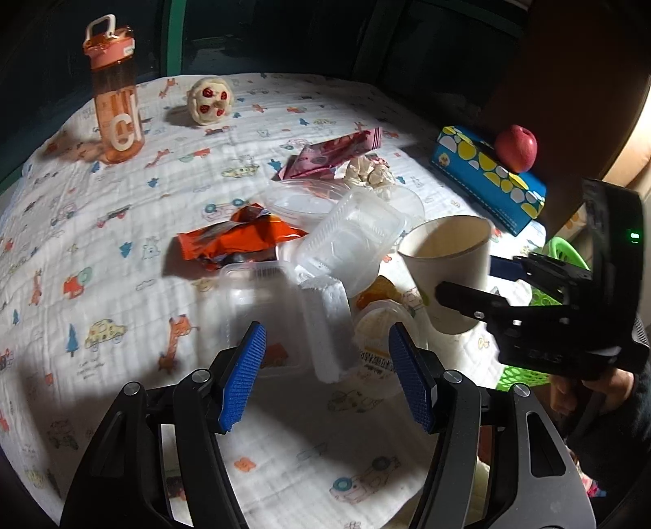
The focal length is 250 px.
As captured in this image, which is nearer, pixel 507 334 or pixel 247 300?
pixel 507 334

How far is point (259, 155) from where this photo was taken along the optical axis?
318 millimetres

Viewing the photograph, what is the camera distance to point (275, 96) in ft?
1.56

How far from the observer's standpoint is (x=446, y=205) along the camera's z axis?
35.0cm

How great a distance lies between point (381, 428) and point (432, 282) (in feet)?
0.38

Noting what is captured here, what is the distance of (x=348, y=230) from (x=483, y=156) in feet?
0.99

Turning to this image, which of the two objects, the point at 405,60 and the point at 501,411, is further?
the point at 405,60

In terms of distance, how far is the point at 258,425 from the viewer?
0.472 feet

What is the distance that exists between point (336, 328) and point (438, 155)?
40.3 cm

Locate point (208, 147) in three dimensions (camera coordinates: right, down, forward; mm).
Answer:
(-174, -169, 309)

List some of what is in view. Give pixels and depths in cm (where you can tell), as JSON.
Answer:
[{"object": "clear plastic box", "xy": [256, 309]}, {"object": "white foam block", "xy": [326, 325], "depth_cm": 14.5}]

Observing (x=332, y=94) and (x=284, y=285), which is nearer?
(x=284, y=285)

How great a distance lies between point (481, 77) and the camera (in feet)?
1.45

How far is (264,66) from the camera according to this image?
499 millimetres

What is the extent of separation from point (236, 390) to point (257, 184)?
257 mm

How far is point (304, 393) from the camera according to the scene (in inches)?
6.52

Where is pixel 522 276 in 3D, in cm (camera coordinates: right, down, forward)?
(16.5, 1.2, 16.5)

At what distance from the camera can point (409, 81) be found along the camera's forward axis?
62.3 cm
